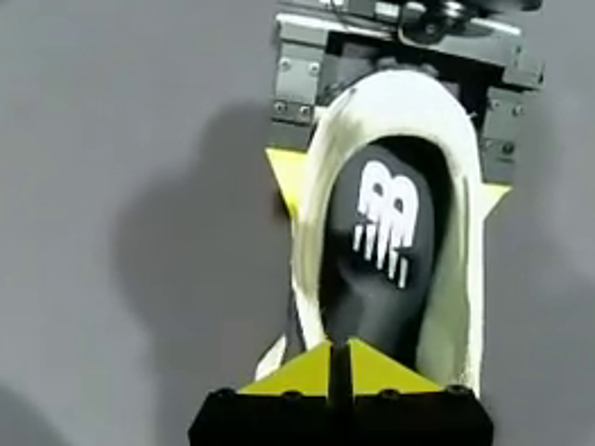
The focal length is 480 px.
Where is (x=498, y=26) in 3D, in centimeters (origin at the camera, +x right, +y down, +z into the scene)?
(9.3, -9.1, 19.5)

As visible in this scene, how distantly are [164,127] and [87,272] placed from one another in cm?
10.5

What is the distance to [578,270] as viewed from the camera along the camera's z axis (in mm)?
269

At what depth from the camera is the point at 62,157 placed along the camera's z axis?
0.28 metres

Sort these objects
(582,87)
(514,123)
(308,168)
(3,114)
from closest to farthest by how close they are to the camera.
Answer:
(308,168), (514,123), (582,87), (3,114)

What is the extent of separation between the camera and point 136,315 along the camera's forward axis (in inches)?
11.30

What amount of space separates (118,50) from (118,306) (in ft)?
0.52

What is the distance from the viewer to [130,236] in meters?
0.28

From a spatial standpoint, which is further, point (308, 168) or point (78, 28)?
point (78, 28)

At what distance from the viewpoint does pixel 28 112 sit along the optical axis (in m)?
0.27

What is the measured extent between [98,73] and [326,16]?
15.1 centimetres

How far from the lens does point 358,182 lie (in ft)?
0.75

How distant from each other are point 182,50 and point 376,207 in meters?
0.15

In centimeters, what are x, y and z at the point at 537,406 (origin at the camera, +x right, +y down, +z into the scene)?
(16.0, 13.1, 28.3)

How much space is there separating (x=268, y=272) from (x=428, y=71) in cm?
14.4

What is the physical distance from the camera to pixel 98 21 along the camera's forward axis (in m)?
0.26

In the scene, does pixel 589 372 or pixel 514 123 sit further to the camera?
pixel 589 372

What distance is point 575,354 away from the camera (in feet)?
0.91

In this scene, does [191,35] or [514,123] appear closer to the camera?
[514,123]

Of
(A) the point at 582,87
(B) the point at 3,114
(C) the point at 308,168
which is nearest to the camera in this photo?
(C) the point at 308,168

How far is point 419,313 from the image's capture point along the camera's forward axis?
236 mm

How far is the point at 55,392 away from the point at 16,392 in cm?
3.9

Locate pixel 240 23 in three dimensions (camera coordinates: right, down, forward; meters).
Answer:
(-0.035, -0.115, 0.261)
